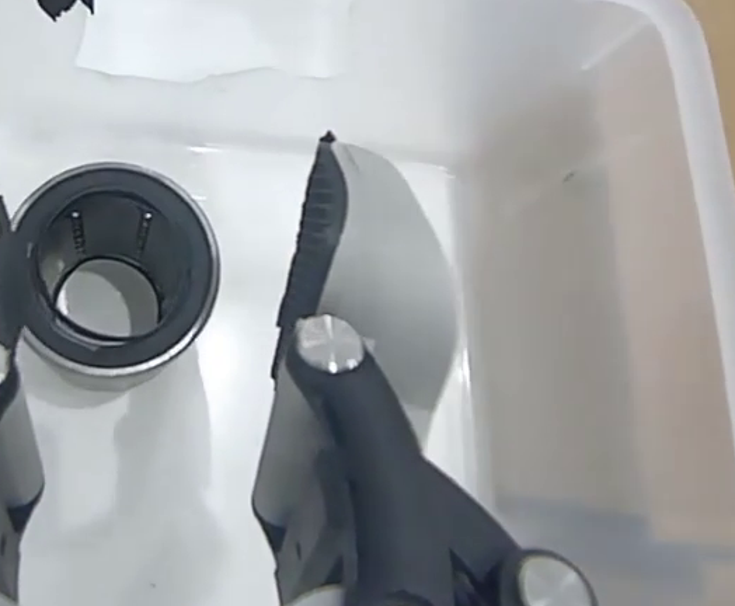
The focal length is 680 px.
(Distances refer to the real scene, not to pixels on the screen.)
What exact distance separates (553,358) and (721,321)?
56 millimetres

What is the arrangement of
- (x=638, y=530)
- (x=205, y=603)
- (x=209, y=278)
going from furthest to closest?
(x=205, y=603), (x=638, y=530), (x=209, y=278)

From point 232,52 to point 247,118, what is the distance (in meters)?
0.042

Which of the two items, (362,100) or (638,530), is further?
(362,100)

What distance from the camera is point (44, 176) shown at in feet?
0.687

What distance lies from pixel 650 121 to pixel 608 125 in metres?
0.015

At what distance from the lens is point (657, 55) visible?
179 millimetres

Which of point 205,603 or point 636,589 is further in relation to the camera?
point 205,603

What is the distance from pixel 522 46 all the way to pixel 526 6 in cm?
1.9

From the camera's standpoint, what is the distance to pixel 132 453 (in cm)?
20.7

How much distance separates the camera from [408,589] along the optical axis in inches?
2.82

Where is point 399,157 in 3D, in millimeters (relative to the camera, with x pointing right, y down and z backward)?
(10, -53, -255)

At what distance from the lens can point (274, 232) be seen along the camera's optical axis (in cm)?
23.6

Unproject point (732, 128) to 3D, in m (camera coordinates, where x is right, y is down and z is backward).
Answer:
(0.149, -0.073, -0.313)

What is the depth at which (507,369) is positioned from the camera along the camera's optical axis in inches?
9.43

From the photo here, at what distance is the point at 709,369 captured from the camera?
0.555ft

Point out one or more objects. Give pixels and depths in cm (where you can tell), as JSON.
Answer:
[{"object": "metal outer band", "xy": [105, 285]}, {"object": "blank white label", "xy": [204, 31], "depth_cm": 17.0}, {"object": "clear rectangular plastic bin", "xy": [696, 75]}]

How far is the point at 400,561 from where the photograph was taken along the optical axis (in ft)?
0.241
